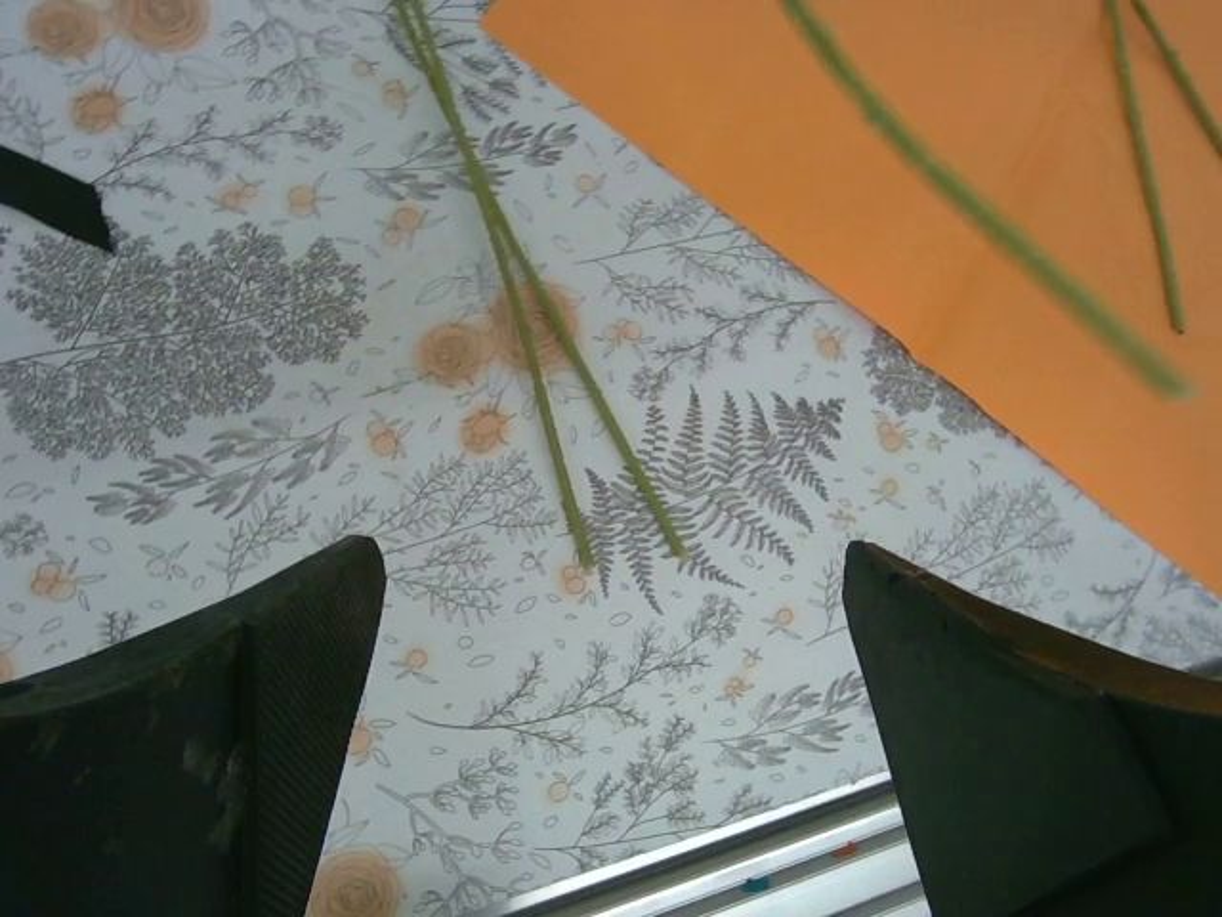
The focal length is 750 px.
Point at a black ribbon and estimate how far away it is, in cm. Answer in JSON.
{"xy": [35, 190], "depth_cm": 32.0}
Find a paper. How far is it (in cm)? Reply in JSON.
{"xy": [711, 85], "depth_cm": 39.1}
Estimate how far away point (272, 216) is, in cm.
34.1
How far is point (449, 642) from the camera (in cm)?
33.8
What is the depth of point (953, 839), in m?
0.100
